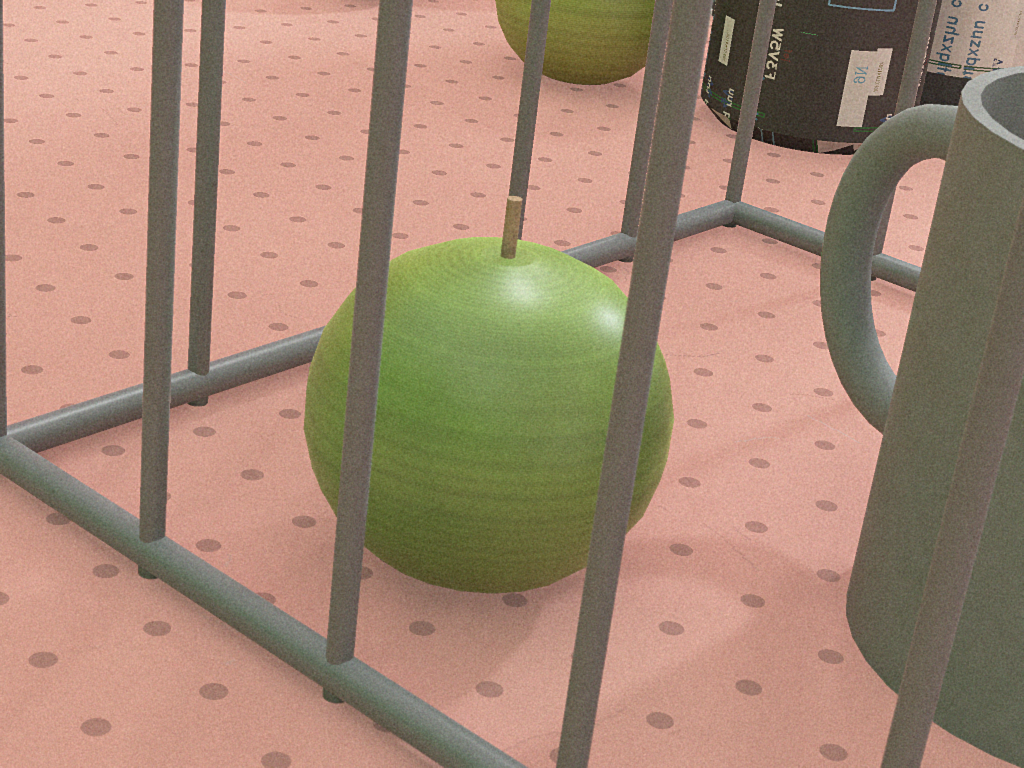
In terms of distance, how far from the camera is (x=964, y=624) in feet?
0.913

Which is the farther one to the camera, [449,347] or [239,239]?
[239,239]

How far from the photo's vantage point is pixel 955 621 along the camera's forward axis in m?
0.196

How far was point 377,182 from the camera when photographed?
0.237 metres

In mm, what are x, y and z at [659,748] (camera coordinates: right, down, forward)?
(23, 56, 273)

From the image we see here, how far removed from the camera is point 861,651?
30.4 centimetres

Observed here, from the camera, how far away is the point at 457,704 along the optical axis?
27.7 centimetres

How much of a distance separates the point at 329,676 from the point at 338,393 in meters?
0.046

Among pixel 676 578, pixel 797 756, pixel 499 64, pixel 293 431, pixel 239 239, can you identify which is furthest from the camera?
pixel 499 64

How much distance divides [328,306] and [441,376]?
0.469 ft

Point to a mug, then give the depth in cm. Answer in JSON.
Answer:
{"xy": [936, 399], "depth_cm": 27.8}

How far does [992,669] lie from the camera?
27.7 centimetres

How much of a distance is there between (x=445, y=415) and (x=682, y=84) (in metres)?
0.088

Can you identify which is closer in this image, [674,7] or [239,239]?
[674,7]

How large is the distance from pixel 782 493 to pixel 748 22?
248 mm

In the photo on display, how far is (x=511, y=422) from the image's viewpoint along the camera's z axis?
274 mm

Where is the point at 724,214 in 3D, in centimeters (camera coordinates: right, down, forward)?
(5.9, -4.7, 48.8)

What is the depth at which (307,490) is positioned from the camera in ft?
1.092
